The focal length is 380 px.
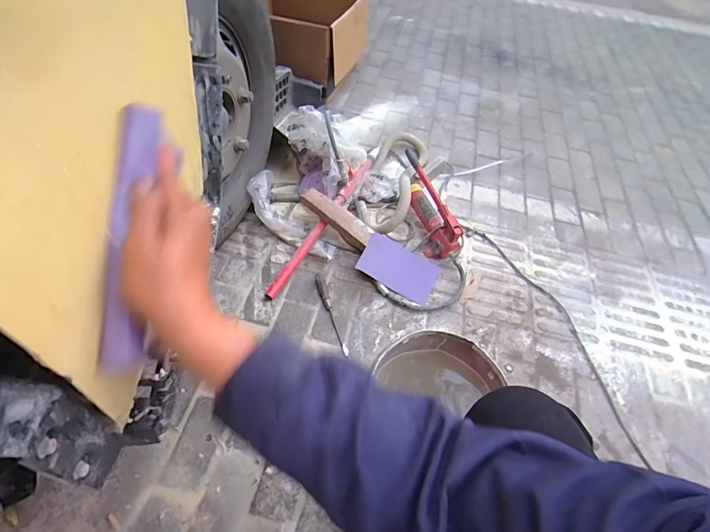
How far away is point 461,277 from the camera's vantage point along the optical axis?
3.758 ft

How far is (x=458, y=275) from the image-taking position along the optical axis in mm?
1145

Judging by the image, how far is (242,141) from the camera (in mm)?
999

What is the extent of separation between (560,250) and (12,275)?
1.378 meters

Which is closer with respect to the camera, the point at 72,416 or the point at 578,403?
the point at 72,416

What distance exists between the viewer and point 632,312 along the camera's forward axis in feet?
3.660

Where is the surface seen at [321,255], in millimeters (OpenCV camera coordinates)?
(-100, -30, 1138)

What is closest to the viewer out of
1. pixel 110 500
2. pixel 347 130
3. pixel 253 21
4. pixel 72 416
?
pixel 72 416

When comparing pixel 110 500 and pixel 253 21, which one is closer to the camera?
pixel 110 500

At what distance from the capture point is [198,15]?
51.1 cm

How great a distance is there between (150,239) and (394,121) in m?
1.587

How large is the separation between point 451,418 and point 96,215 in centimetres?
33.9

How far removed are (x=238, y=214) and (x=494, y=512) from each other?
1.038m

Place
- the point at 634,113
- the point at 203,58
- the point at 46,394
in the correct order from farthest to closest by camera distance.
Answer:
the point at 634,113 > the point at 203,58 > the point at 46,394

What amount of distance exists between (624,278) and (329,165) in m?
1.001

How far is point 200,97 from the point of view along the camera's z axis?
556 millimetres

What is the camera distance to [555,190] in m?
1.476

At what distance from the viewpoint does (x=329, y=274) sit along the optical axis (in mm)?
1116

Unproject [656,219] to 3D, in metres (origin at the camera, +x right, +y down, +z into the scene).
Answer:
(1.090, -0.169, 1.377)

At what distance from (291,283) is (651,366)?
0.994 metres

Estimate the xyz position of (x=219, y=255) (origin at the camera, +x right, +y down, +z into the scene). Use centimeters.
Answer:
(-40.4, -3.2, 113.3)

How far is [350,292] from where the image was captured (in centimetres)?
108.8

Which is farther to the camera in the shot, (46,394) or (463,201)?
(463,201)
